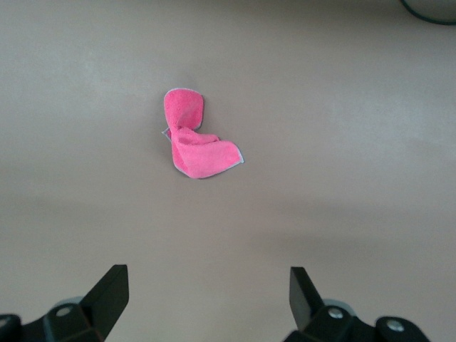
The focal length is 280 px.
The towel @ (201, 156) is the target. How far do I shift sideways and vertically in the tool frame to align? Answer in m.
left: 0.035 meters; up: 0.049 meters

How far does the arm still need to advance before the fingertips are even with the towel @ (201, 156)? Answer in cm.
33.5 centimeters

